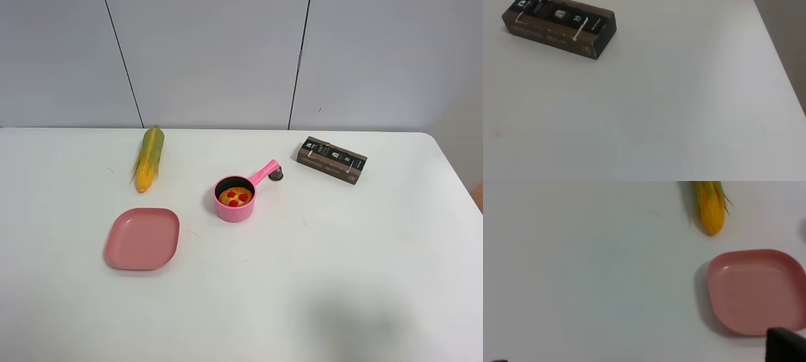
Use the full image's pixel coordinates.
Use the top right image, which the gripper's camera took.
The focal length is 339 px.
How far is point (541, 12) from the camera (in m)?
0.494
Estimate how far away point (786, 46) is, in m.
1.039
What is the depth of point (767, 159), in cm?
38.3
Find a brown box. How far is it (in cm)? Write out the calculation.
Position in the image: (559, 27)
Edges: (509, 7), (611, 37)
Size in the image = sqrt((611 - 509)**2 + (37 - 7)**2) = 106 px
True size ~ 15.5 cm
Depth = focal length * true size / size in the image = 339 * 15.5 / 106 = 49.6 cm
